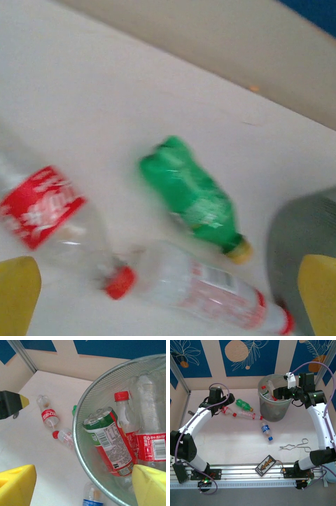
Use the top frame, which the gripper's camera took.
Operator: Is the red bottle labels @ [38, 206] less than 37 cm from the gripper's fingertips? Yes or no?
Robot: Yes
